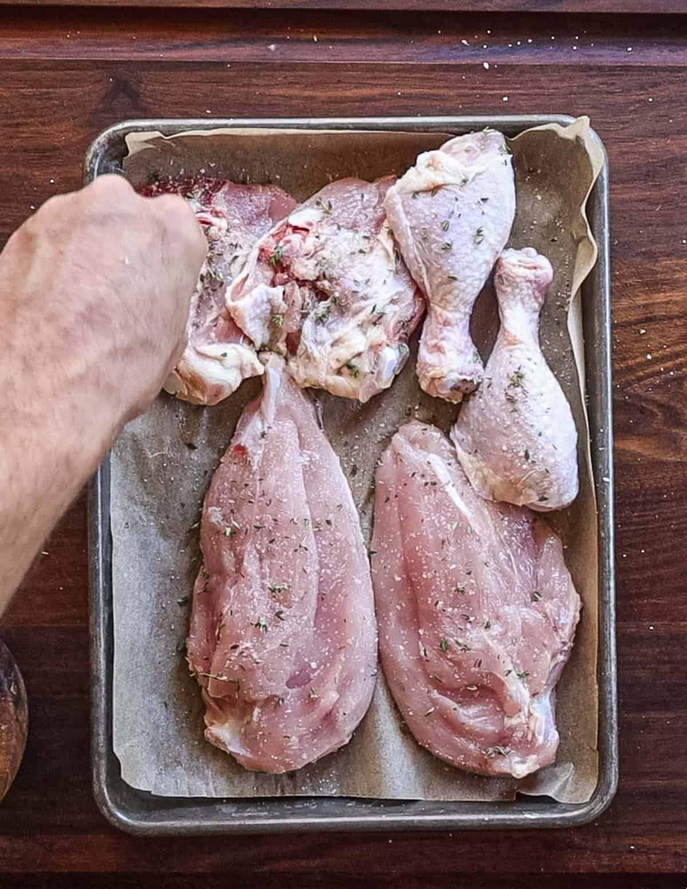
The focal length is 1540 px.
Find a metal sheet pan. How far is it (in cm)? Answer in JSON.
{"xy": [335, 808], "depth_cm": 70.9}
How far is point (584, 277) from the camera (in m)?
0.71
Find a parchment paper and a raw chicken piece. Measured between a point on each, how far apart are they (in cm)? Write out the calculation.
Parchment paper: at (356, 433), depth ~ 73.8 cm
Raw chicken piece: at (283, 590), depth ~ 71.9 cm
Difference in the image plane ~ 8.1 cm
Depth difference = 73.8 - 71.9 = 1.9 cm
Distance = sqrt(difference in the image plane**2 + depth difference**2) = sqrt(8.1**2 + 1.9**2) = 8.3 cm
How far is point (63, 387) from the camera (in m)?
0.56
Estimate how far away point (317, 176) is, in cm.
72.6
